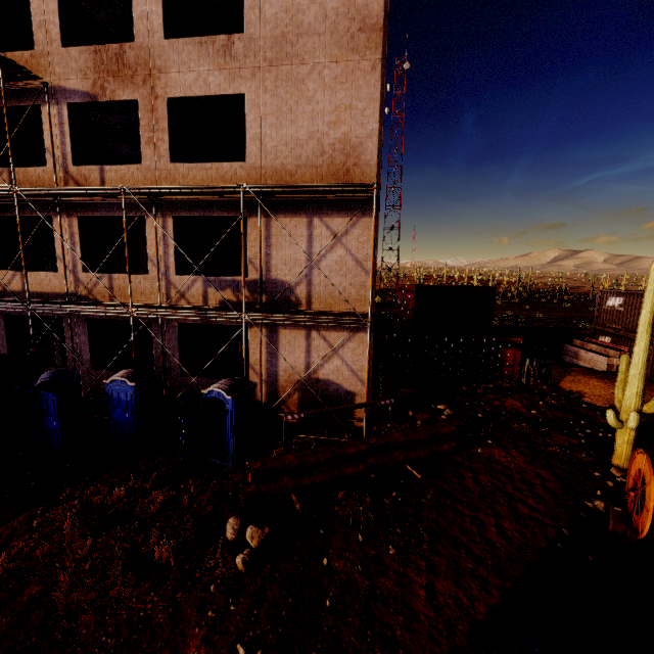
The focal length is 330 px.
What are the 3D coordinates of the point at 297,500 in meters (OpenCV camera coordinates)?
(-0.73, 4.31, 8.14)

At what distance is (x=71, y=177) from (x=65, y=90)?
119 inches

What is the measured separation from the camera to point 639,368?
9.60 meters

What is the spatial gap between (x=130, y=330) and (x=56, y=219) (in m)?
10.3

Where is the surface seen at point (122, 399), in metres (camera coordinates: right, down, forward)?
(-6.49, 2.28, 10.36)

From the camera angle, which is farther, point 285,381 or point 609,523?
point 285,381

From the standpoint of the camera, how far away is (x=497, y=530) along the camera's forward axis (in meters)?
7.51

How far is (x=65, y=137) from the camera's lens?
40.3 ft

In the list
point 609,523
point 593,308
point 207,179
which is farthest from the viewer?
point 593,308

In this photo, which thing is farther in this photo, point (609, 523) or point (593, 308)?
point (593, 308)

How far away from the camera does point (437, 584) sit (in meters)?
6.18

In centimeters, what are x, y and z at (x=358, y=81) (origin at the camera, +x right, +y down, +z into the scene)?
(101, -794, 1057)

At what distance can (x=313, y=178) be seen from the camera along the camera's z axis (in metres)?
11.2

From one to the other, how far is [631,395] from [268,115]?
1449cm

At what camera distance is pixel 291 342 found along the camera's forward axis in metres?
12.2

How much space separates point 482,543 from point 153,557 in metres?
6.92

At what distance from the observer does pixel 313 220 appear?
11.4 m

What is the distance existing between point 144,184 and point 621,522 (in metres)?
16.9

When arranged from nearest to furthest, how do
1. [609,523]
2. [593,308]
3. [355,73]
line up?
[609,523] < [355,73] < [593,308]

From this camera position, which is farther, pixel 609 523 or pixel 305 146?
pixel 305 146

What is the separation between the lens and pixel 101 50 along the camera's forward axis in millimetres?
11602

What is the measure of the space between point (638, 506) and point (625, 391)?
13.0ft

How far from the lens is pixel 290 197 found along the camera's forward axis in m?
11.2
